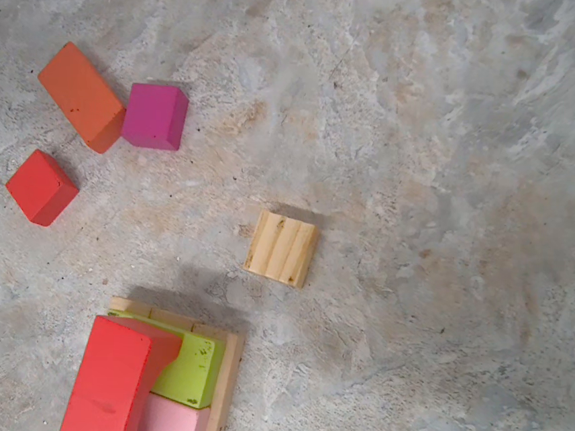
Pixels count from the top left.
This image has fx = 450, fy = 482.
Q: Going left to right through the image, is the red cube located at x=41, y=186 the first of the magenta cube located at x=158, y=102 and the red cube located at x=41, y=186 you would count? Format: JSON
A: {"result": "yes"}
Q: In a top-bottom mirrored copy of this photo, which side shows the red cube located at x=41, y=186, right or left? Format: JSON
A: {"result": "left"}
